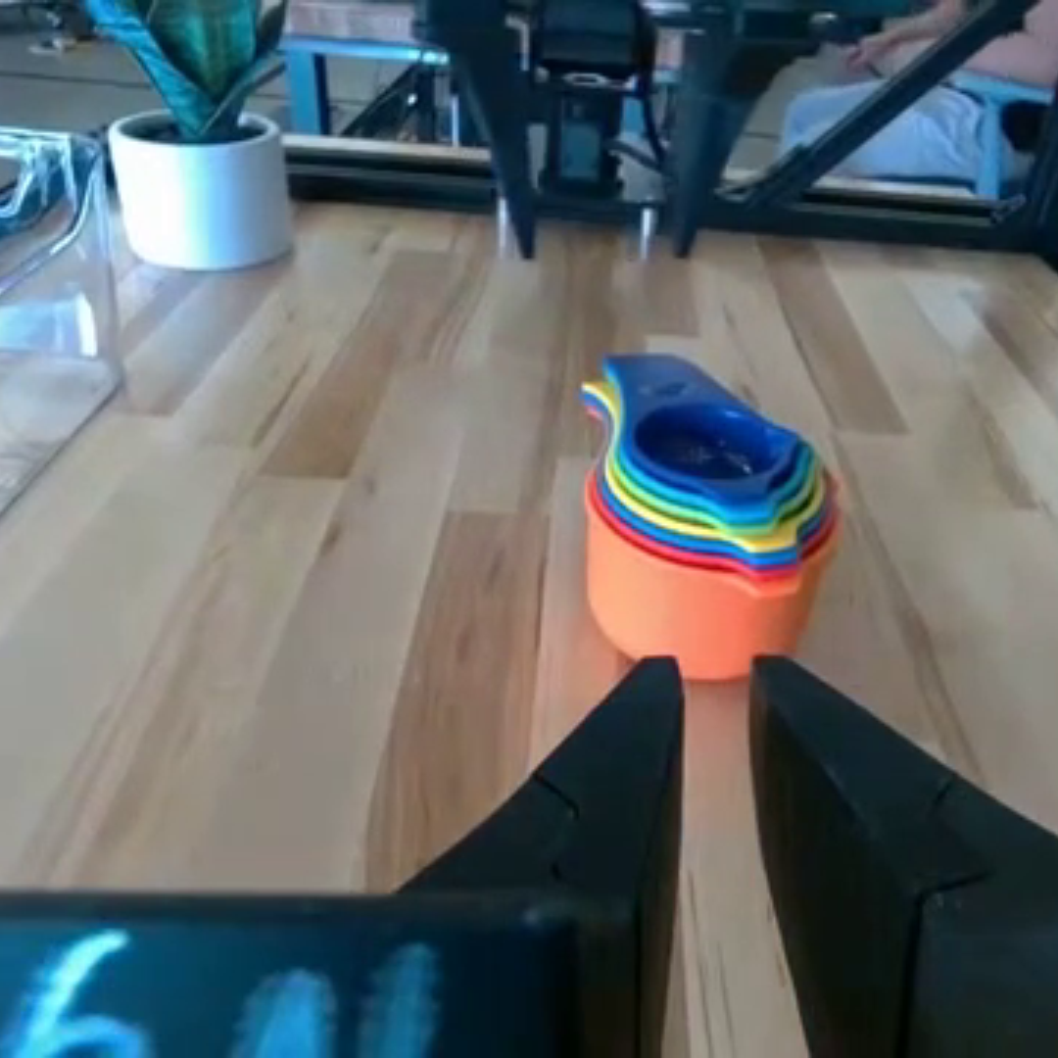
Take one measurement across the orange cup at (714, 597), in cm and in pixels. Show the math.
Physical span ≈ 7.4 cm
Edge pixels: (588, 587), (810, 605)
Span in the image = √((810 - 588)² + (605 - 587)²) = 223 px
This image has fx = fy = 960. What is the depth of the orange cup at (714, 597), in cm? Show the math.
Distance from the camera = focal length · physical span / span in the image = 960 · 7.4 / 223 = 31.9 cm
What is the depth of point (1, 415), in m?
0.425
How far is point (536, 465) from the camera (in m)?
0.430
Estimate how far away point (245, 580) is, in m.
0.349
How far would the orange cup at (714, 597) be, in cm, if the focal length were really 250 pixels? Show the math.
Distance from the camera = focal length · physical span / span in the image = 250 · 7.4 / 223 = 8.3 cm
